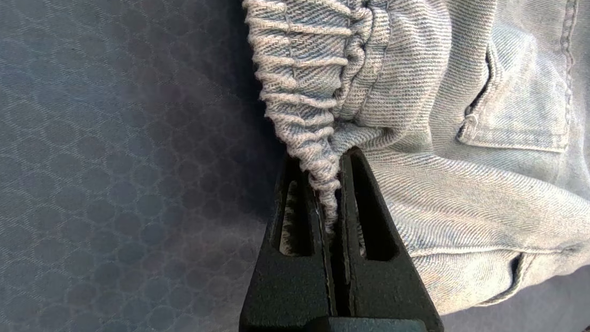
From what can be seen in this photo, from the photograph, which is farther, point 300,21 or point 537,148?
point 537,148

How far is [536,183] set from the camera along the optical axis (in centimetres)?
16.6

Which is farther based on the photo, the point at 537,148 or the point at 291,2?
the point at 537,148

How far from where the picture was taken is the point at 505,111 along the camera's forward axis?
0.17 m

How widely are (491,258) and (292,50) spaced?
0.14m

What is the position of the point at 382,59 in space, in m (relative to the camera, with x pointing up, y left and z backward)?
(0.034, -0.028, -0.109)

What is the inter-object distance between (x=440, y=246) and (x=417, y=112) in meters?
0.06

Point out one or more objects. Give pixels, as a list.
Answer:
- shorts (429, 125)
- sheet (99, 153)

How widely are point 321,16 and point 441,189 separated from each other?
0.291ft

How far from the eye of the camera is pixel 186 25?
0.10 meters

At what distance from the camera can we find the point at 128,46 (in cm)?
9.7

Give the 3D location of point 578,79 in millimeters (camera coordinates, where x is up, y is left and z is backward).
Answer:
(54, -177, -215)

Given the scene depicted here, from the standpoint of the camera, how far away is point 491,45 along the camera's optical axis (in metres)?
0.16

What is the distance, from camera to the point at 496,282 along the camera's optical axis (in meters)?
0.18

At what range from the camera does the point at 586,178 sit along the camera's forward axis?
21.5 cm

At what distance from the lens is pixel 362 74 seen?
4.34 inches

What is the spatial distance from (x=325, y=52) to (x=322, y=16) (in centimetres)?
1.0
